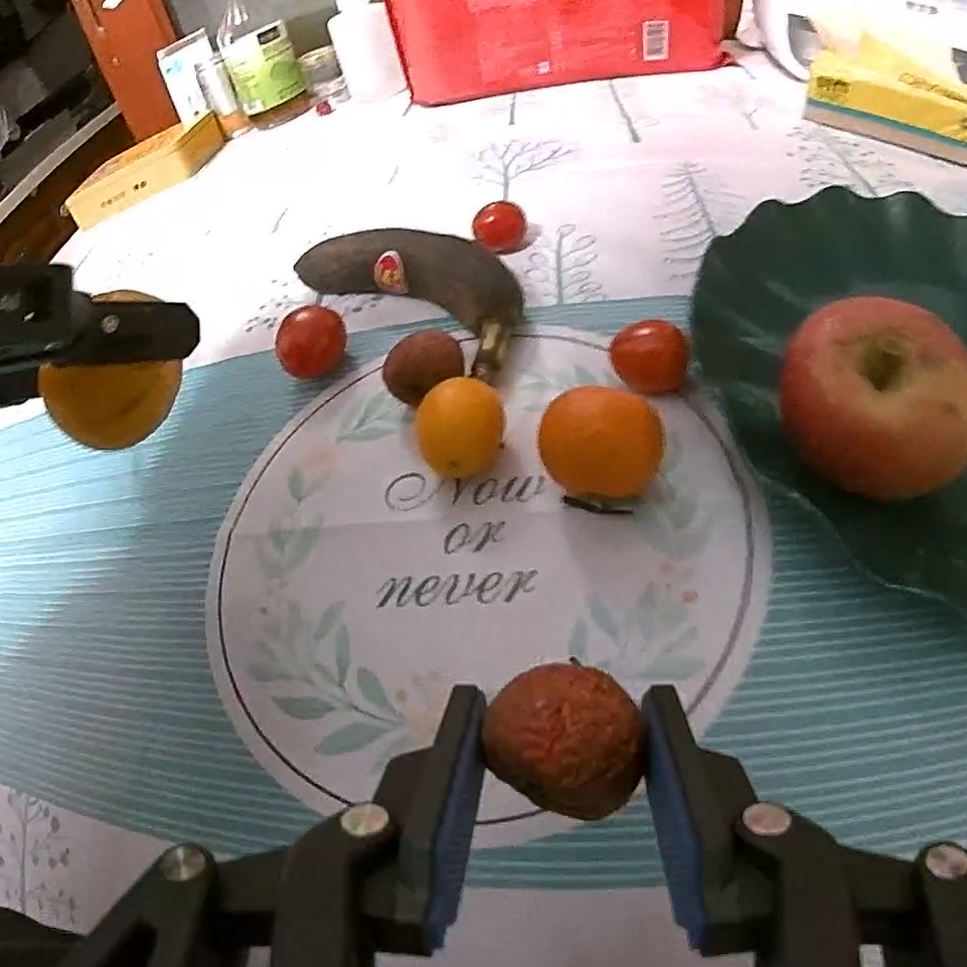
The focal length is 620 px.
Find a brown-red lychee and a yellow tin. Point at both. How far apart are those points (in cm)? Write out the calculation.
Brown-red lychee: at (563, 742), depth ≈ 10.0 cm
Yellow tin: at (147, 173), depth ≈ 45.0 cm
Difference in the image plane ≈ 60.9 cm
Depth difference = 45.0 − 10.0 = 35.0 cm
Total distance = √(difference in the image plane² + depth difference²) = √(60.9² + 35.0²) = 70.2 cm
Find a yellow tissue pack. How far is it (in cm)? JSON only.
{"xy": [891, 103], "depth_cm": 30.9}
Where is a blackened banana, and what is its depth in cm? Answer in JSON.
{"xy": [419, 274], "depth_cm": 25.3}
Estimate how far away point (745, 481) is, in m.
0.204
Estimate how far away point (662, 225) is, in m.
0.289
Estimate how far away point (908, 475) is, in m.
0.153
